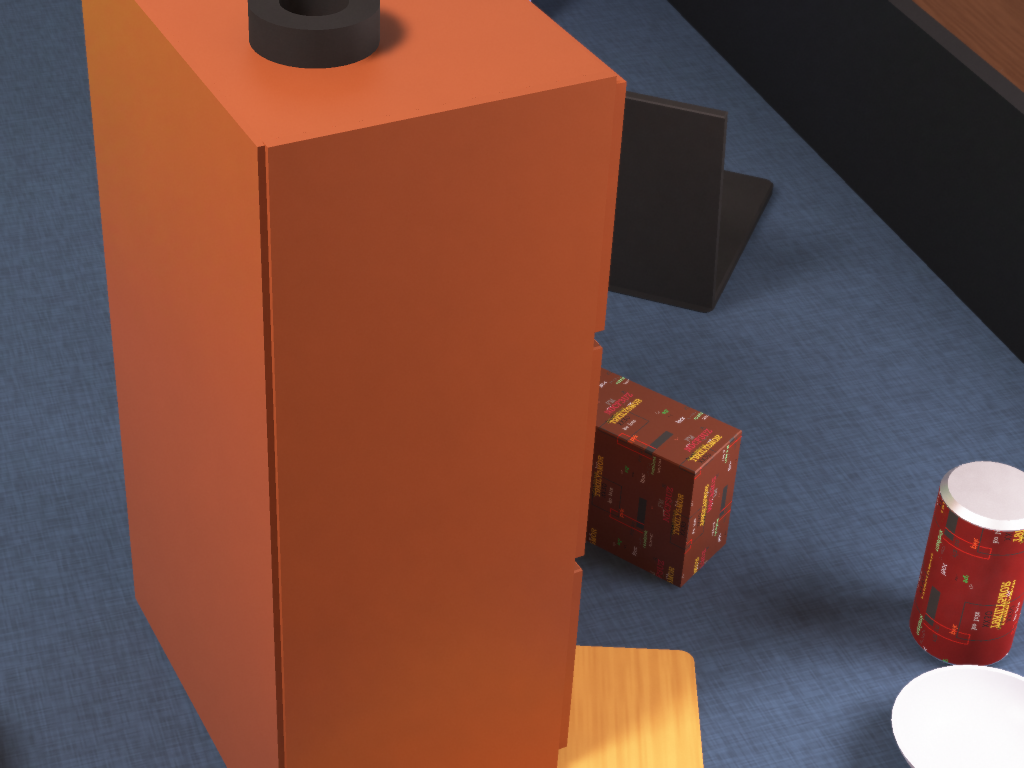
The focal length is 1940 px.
Question: please estimate depth for the surface at (645,167)
a: 146.6 centimetres
b: 238.8 centimetres
Answer: a

Question: Depth of the surface at (482,715) from the viewer?
a: 179.5 centimetres
b: 297.2 centimetres
c: 108.4 centimetres
Answer: c

Question: Can you tell how far the surface at (975,704) is from the camera?
a: 637.0 centimetres
b: 119.7 centimetres
c: 364.9 centimetres
d: 209.0 centimetres
Answer: b

Question: Quick sanity check: the surface at (192,577) more than 200 centimetres out from the camera?
a: Yes
b: No
Answer: b

Question: Kindly provide the distance between the surface at (192,577) and the can seen at (972,566).
a: 47.1 centimetres
b: 29.9 centimetres
Answer: a

Question: Estimate the true distance between the surface at (546,607) and the surface at (363,743).
a: 12.3 centimetres
b: 7.6 centimetres
c: 4.7 centimetres
d: 19.9 centimetres
Answer: a

Question: The can seen at (972,566) closer than 300 centimetres to the lens?
a: Yes
b: No
Answer: a

